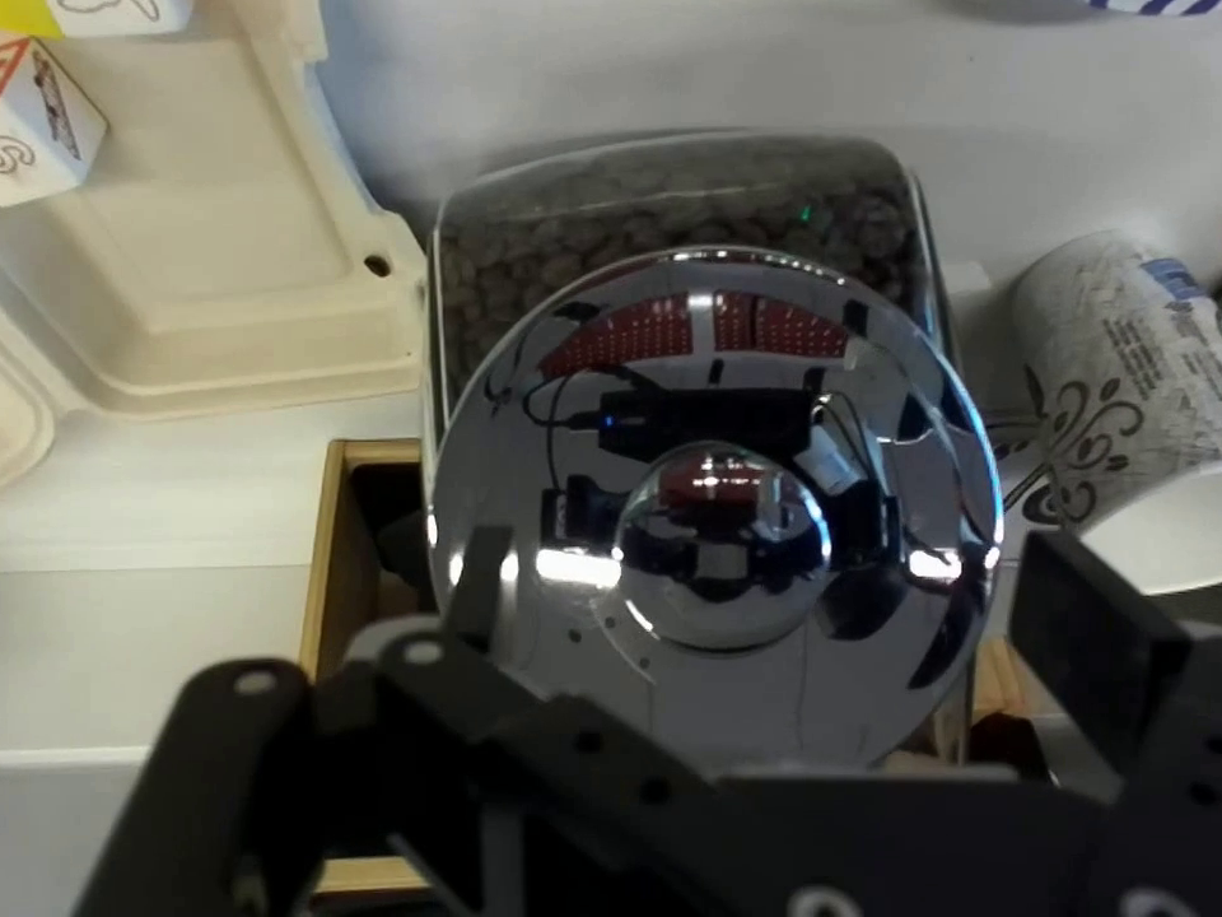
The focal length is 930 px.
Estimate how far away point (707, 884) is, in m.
0.071
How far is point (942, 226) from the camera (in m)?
0.341
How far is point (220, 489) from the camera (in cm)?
46.5
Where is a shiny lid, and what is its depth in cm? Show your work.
Position in the image: (717, 447)
Endpoints: (472, 380), (983, 619)
Apparent size = √((983 - 472)² + (619 - 380)²) = 564 px
True size ≈ 12.6 cm
Distance = focal length · true size / apparent size = 930 · 12.6 / 564 = 20.8 cm
